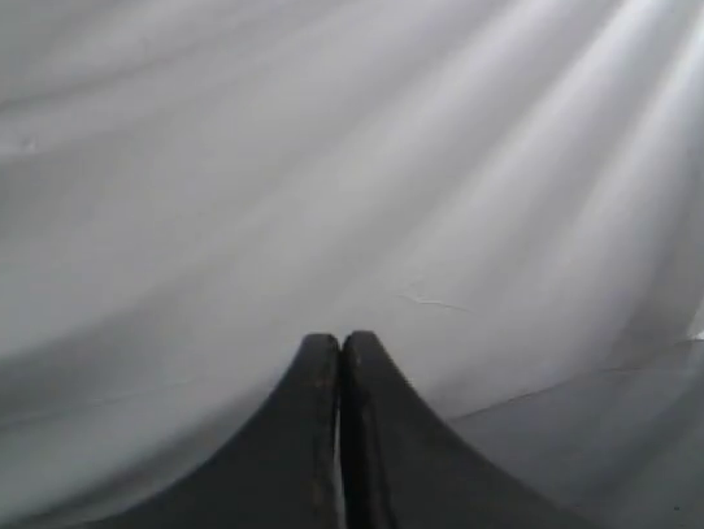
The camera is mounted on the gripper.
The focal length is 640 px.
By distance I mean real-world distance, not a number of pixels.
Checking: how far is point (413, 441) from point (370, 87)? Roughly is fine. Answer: Approx. 77 cm
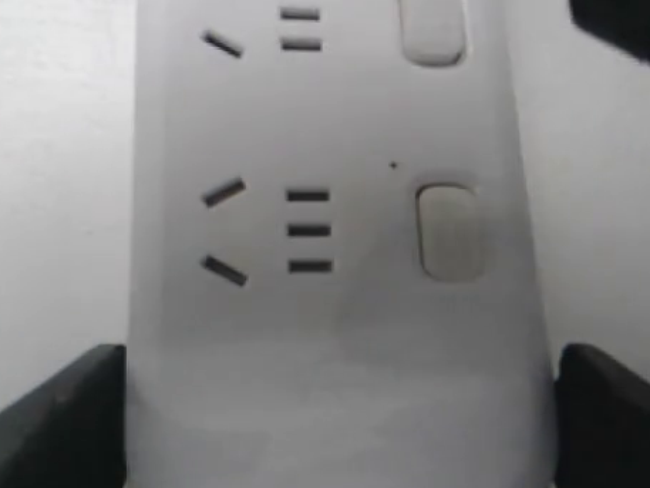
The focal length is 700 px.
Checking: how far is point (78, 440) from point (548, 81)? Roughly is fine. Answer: Approx. 13 cm
